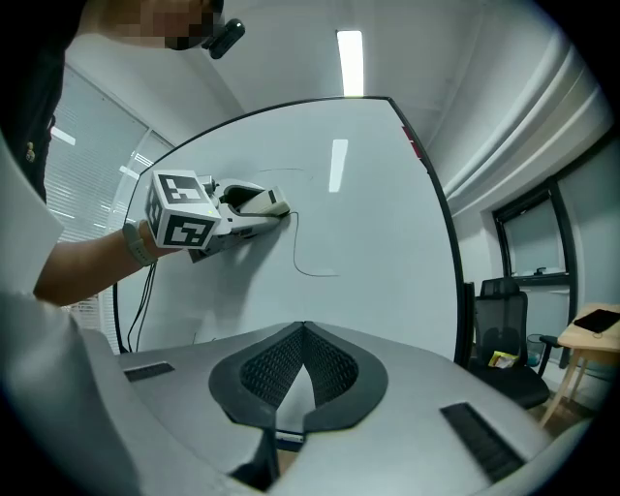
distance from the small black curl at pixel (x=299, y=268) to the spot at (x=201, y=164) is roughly 44.8 centimeters
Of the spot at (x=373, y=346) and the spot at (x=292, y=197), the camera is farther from the spot at (x=292, y=197).
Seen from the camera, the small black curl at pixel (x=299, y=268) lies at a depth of 25.4 centimeters.
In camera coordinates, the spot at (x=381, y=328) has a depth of 21.3 centimeters.
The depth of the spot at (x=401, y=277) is 22.4 centimeters.
